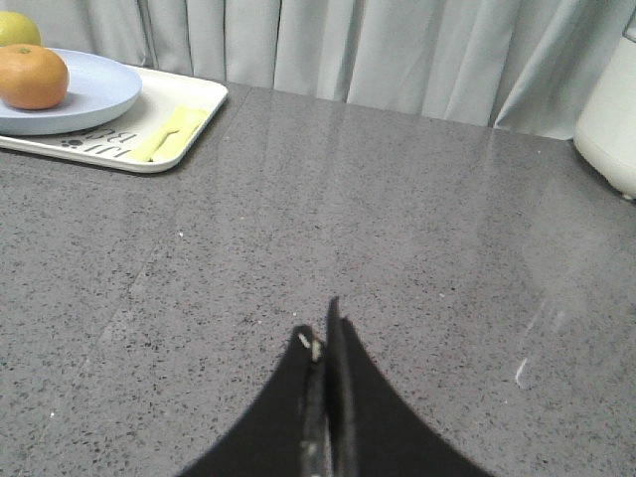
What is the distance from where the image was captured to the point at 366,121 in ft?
2.223

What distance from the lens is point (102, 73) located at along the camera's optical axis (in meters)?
0.635

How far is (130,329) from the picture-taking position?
12.01 inches

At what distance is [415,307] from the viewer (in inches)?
14.39

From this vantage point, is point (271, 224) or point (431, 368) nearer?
point (431, 368)

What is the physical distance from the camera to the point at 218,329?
1.036 ft

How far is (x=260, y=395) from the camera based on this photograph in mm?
83

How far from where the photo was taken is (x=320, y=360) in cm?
9.5

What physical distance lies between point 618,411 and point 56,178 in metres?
0.461

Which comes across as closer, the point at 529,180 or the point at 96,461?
the point at 96,461

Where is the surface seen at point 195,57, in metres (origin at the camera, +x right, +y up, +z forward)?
(-0.175, 0.247, 0.717)

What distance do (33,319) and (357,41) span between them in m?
0.556

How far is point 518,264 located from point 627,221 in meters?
0.202

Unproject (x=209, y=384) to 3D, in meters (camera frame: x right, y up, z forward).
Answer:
(-0.061, -0.090, 0.281)

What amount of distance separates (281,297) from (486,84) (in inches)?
20.17

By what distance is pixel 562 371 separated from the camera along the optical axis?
33.5cm

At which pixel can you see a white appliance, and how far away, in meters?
(611, 124), 0.580 meters

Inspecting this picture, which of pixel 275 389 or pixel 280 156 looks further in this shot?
pixel 280 156
